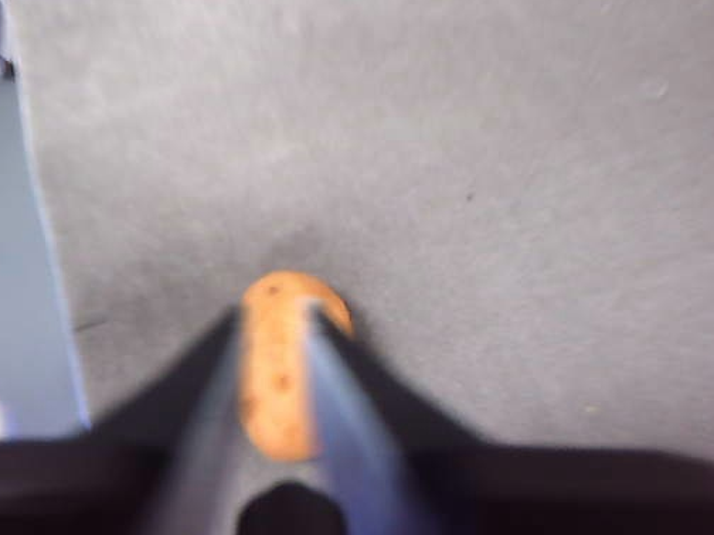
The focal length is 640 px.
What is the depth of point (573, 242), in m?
0.37
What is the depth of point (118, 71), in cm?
46.2
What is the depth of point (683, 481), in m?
0.06
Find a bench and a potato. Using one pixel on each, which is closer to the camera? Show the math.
Bench: pixel (456, 142), depth ≈ 40.7 cm
Potato: pixel (281, 372), depth ≈ 29.3 cm
Compare the depths: 29.3 < 40.7
Closer to the camera: potato
